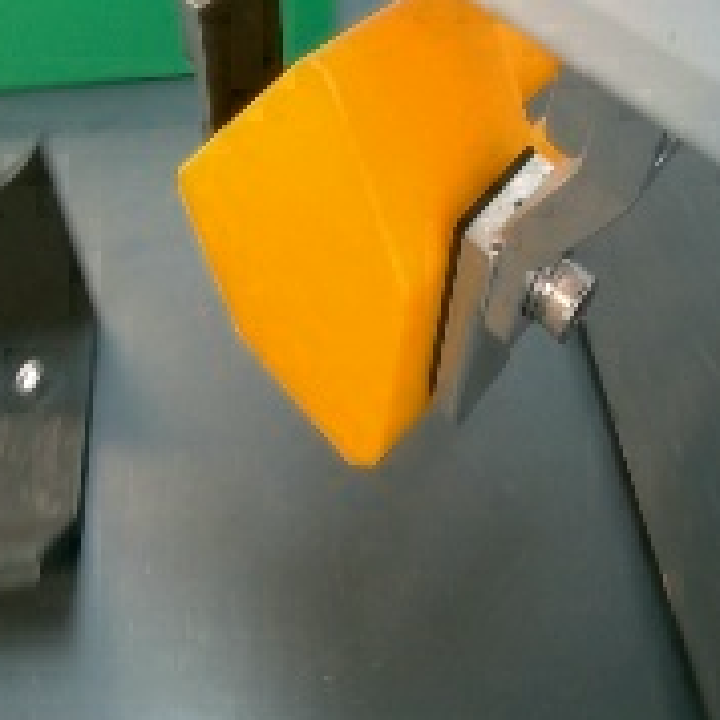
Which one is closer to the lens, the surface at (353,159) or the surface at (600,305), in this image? The surface at (353,159).
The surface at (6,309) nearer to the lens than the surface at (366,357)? No.
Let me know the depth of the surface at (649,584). 9.0 in.
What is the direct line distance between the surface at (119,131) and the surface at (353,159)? 10.2 in.
